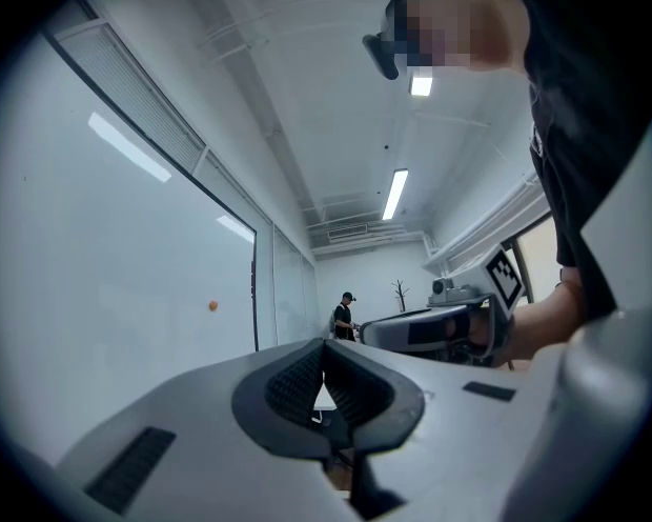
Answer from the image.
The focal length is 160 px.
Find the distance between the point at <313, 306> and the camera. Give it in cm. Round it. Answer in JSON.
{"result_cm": 343}

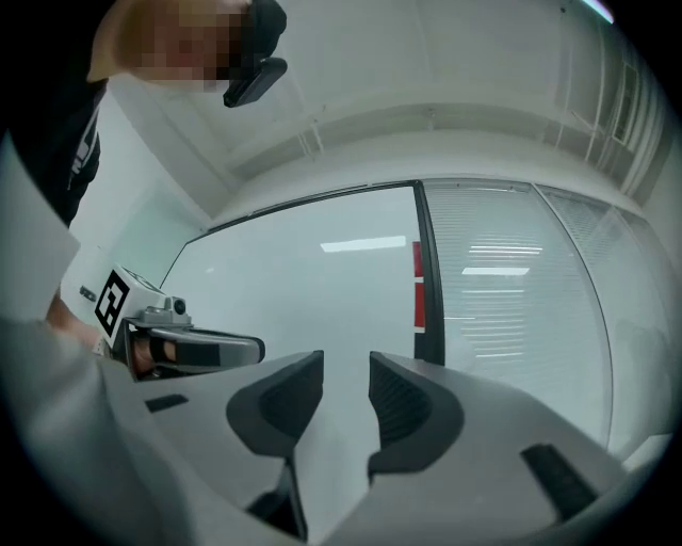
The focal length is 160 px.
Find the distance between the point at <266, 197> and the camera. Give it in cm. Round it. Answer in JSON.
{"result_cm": 142}

